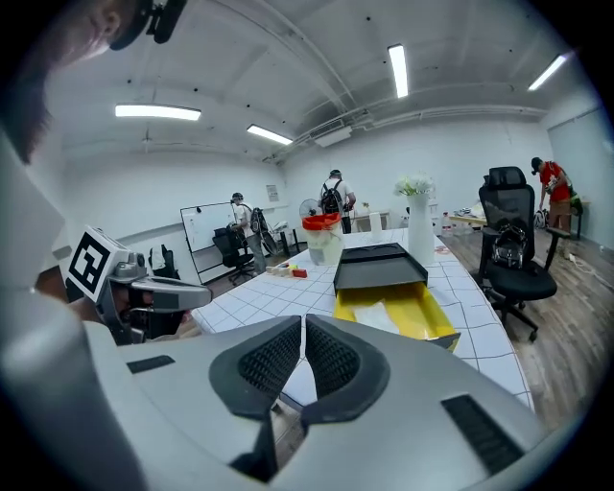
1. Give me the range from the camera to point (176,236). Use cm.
I'd say 223.7 centimetres.
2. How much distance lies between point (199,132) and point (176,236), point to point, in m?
2.261 metres
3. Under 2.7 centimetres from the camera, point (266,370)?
no
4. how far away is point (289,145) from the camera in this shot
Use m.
3.777 metres from the camera.
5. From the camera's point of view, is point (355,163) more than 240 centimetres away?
yes
